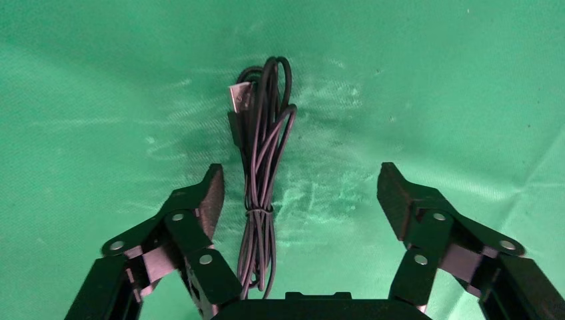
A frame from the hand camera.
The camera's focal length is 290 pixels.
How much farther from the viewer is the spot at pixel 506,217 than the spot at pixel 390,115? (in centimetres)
It's 4.4 cm farther away.

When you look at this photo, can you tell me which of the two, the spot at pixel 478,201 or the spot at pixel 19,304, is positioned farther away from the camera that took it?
That would be the spot at pixel 478,201.

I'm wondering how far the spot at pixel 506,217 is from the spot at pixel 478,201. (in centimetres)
Just about 3.1 cm.

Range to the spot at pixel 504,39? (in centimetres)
Maybe 15.8 cm.

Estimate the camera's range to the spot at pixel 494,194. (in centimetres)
Its depth is about 20.2 cm.

